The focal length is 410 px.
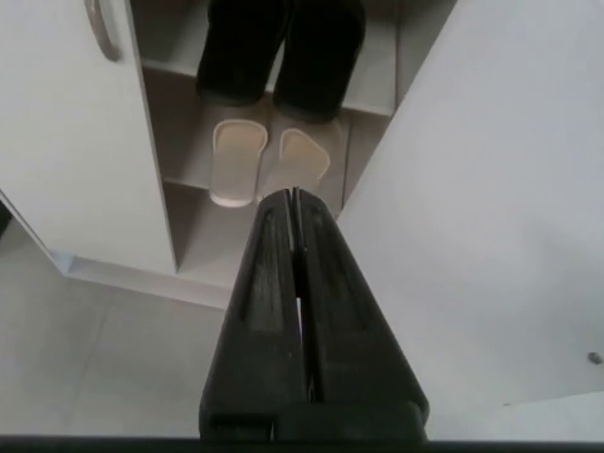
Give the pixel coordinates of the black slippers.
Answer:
(317,57)

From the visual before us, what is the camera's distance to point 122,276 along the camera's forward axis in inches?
36.24

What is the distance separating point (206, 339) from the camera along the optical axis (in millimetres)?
898

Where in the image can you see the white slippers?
(235,164)

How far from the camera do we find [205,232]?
2.740 feet

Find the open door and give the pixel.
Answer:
(516,200)

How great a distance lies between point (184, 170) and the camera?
0.632 m
